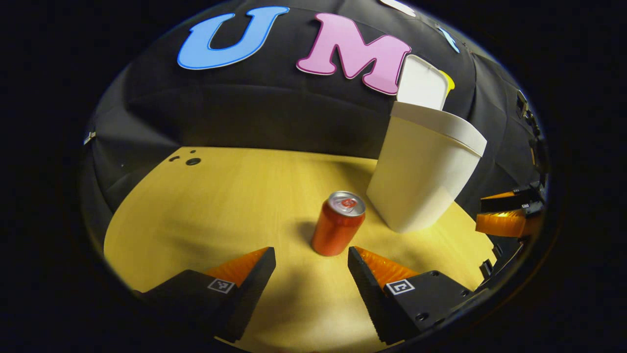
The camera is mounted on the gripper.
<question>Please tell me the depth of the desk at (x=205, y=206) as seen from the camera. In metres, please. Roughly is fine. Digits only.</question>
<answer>0.27</answer>
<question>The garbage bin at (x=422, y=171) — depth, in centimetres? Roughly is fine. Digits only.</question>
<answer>23</answer>
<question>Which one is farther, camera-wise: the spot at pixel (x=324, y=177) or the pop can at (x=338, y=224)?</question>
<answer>spot at pixel (x=324, y=177)</answer>
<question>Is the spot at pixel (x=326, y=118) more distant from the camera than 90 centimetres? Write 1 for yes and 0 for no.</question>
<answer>0</answer>
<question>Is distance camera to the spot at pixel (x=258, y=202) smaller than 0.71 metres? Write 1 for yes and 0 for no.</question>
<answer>1</answer>
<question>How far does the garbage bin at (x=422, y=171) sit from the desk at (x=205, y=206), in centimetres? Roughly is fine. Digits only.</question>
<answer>43</answer>
